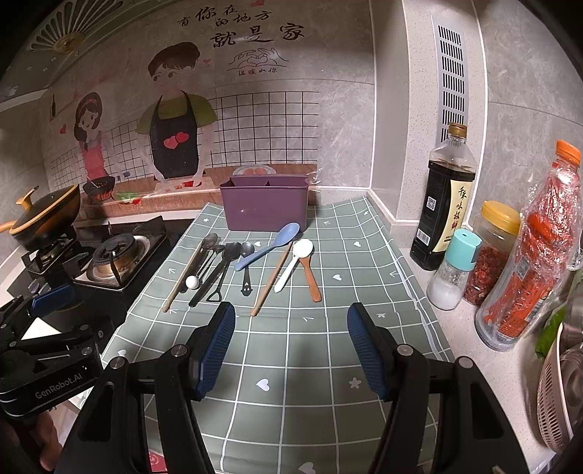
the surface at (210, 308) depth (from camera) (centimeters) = 30.3
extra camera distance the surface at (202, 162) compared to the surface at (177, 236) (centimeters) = 7.5
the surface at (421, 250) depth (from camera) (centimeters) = 36.2
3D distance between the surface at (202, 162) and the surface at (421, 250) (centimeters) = 57.4
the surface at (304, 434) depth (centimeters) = 15.9
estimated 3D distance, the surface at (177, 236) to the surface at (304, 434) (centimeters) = 47.2
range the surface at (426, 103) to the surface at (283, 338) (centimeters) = 44.4
